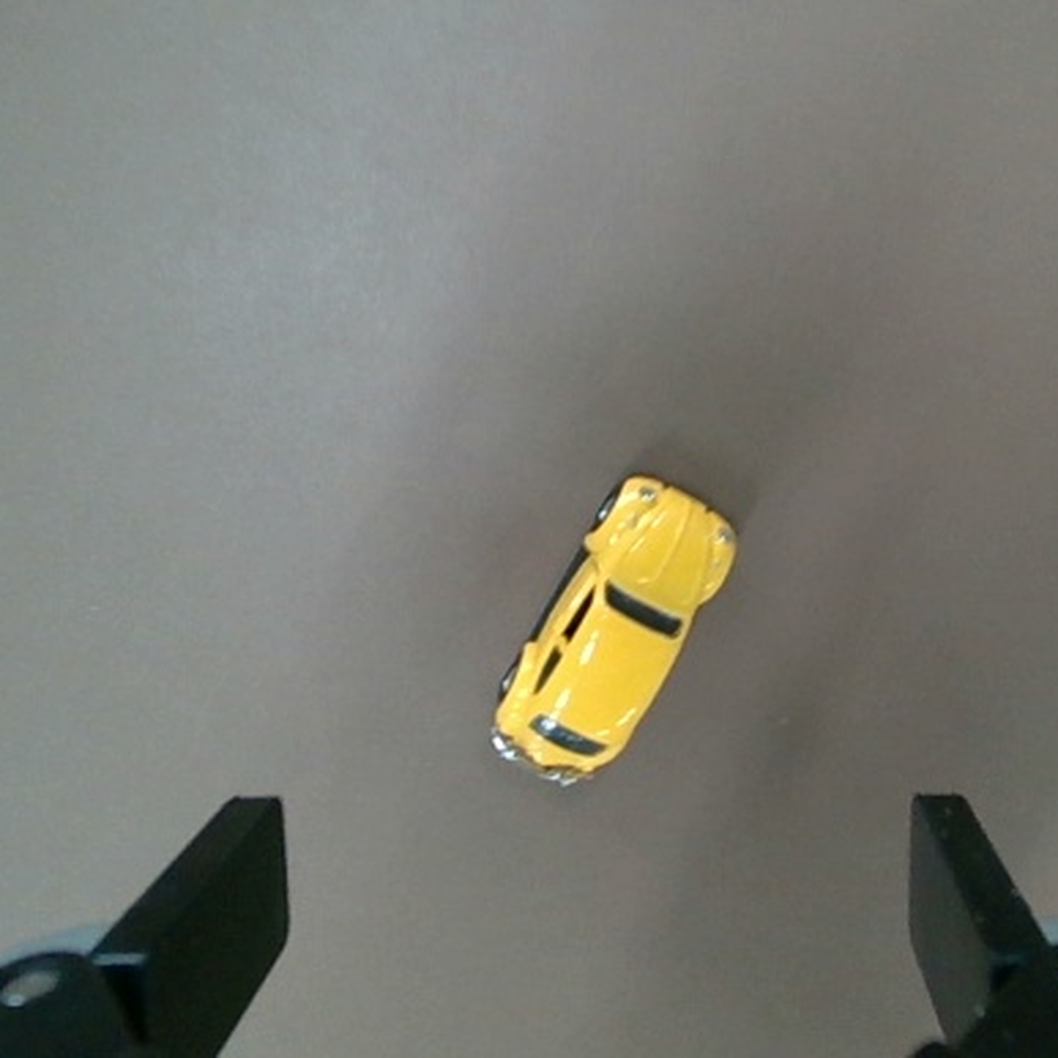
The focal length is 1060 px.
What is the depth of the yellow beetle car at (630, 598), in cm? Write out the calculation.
True span ≈ 11.0 cm
Endpoints: (533, 770), (690, 495)
Apparent span = √((690 - 533)² + (770 - 495)²) = 317 px
Distance from the camera = focal length · true span / apparent span = 1060 · 11.0 / 317 = 36.8 cm
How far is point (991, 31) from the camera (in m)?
0.365
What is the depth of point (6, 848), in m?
0.354
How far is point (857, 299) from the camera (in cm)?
37.2
